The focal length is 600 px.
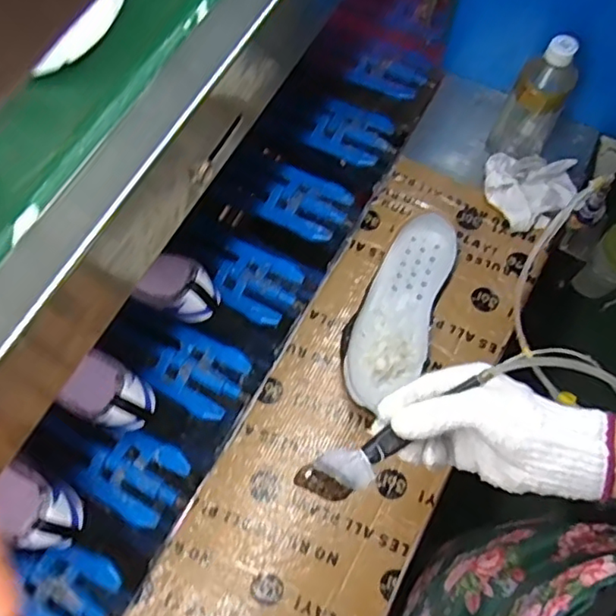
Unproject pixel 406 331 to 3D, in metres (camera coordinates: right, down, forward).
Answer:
(0.115, 0.028, 0.700)

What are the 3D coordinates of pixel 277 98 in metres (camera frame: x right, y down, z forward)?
(-0.044, -0.301, 0.855)

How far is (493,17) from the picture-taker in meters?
0.871

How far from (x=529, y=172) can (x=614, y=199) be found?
0.947 meters

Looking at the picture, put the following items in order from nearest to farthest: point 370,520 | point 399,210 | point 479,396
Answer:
point 479,396 < point 370,520 < point 399,210

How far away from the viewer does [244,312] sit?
0.772m

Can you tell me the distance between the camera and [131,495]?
67.7 cm

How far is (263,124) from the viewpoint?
862 millimetres

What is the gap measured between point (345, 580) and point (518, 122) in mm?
613

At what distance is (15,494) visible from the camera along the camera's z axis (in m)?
0.591

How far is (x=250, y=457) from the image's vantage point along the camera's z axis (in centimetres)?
65.6

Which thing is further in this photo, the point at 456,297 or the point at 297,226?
the point at 297,226

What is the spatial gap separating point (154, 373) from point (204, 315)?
0.102 m

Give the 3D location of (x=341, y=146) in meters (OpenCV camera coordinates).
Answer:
(0.047, -0.229, 0.844)

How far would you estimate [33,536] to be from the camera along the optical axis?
578mm

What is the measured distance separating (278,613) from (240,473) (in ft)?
0.470

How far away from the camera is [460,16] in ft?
2.945

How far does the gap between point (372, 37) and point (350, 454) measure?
27.09 inches

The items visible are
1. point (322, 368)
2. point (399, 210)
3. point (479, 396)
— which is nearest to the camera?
point (479, 396)

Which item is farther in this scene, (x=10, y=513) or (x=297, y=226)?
(x=297, y=226)

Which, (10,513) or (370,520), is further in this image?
(370,520)

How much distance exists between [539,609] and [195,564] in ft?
1.140

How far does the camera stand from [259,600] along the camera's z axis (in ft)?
1.977
